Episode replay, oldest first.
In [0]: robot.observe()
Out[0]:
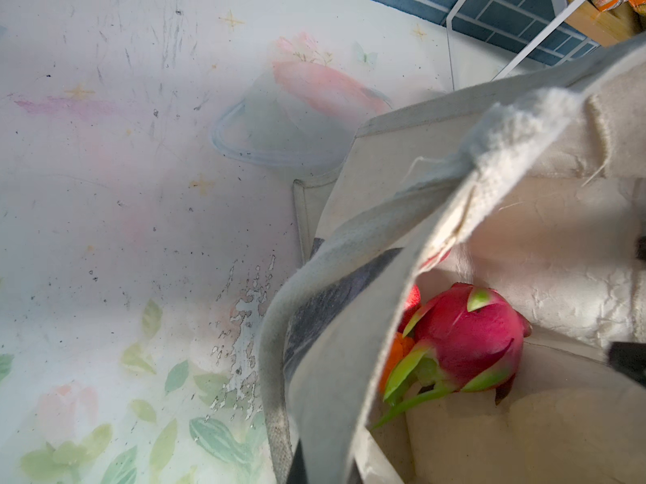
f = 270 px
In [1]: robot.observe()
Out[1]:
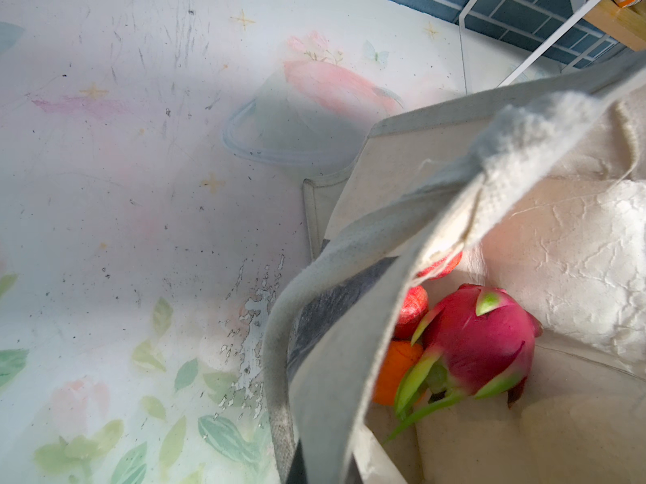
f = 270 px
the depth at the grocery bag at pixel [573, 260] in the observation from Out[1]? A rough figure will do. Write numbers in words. Twenty-three centimetres.
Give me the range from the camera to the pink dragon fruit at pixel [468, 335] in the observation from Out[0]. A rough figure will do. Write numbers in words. Twenty-one centimetres.
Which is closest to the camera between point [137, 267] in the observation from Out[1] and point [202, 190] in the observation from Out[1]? Point [137, 267] in the observation from Out[1].
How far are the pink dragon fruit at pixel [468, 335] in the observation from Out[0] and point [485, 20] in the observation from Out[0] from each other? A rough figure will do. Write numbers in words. Sixty-three centimetres.
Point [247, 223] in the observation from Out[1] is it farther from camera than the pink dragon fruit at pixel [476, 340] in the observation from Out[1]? Yes.
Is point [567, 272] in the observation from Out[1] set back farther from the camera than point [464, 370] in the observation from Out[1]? Yes.
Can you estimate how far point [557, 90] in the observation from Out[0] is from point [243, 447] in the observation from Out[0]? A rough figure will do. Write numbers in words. Twenty-nine centimetres.
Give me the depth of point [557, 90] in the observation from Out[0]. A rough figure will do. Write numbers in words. Six centimetres.
